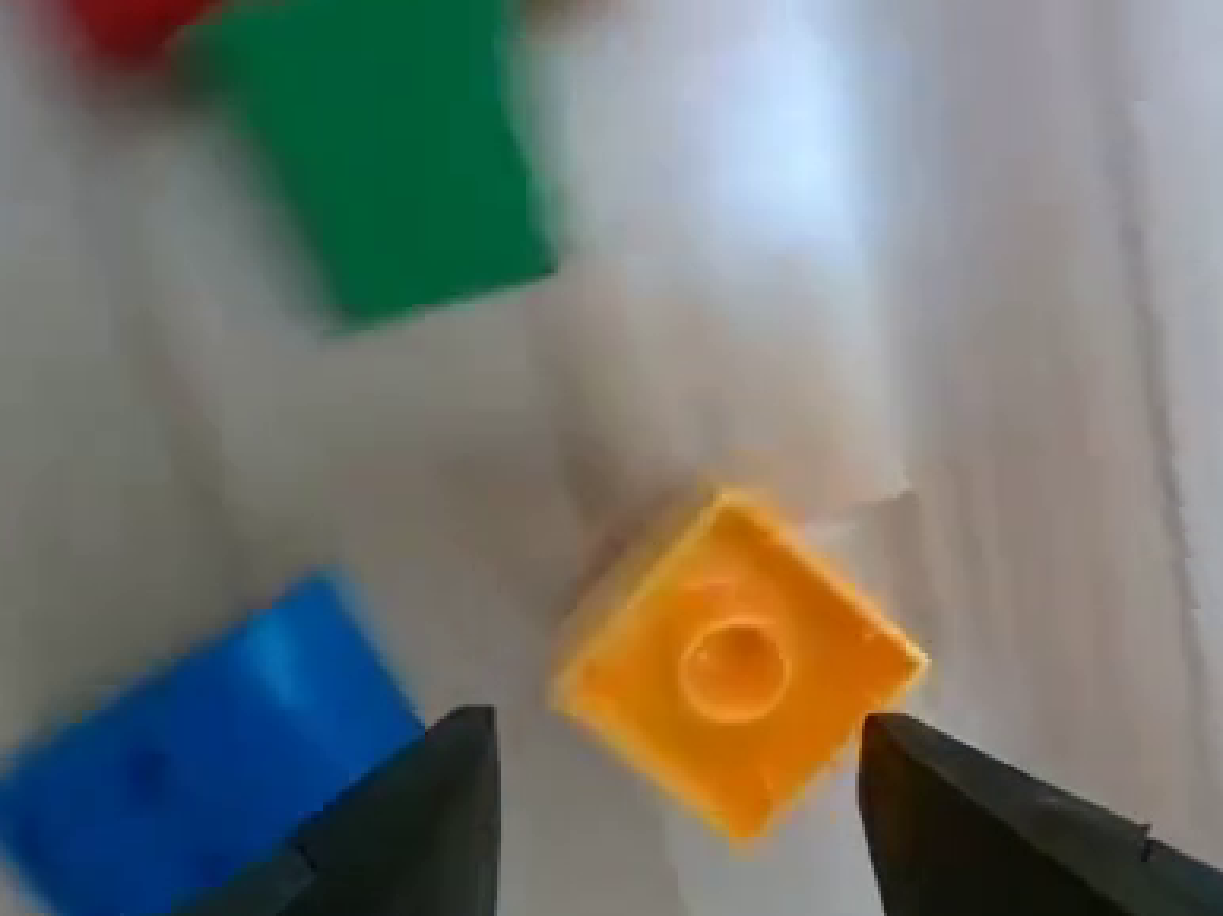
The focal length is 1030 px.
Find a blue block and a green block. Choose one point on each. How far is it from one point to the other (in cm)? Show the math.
Blue block: at (182, 790), depth ≈ 12.2 cm
Green block: at (394, 160), depth ≈ 11.2 cm
Offset in the image plane ≈ 7.6 cm
Depth offset = 12.2 − 11.2 = 1.0 cm
Total distance = √(offset in the image plane² + depth offset²) = √(7.6² + 1.0²) = 7.7 cm
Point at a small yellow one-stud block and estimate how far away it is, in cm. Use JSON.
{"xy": [736, 660], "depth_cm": 12.0}
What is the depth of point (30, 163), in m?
0.12
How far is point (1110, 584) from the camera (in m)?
0.14
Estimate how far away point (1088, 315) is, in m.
0.13
